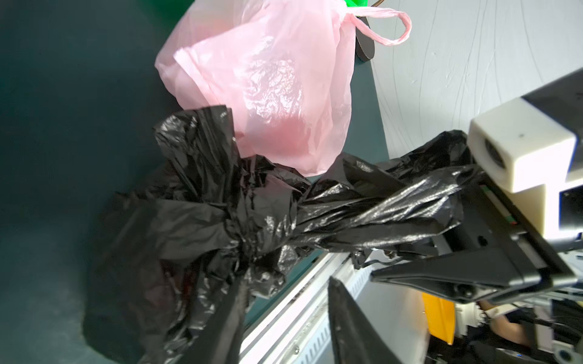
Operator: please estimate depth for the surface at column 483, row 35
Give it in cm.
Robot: Along the camera's viewing axis, the surface at column 483, row 35 is 50.3cm out.
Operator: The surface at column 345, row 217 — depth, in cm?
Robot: The surface at column 345, row 217 sits 13.0cm from the camera.
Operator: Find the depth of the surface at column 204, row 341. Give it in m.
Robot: The camera sees the surface at column 204, row 341 at a depth of 0.062m.
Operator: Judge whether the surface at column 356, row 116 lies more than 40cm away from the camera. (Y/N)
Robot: Y
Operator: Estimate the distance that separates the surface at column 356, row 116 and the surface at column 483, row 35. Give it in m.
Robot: The direct distance between the surface at column 356, row 116 and the surface at column 483, row 35 works out to 0.355m.
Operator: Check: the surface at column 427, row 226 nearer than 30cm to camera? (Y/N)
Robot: Y
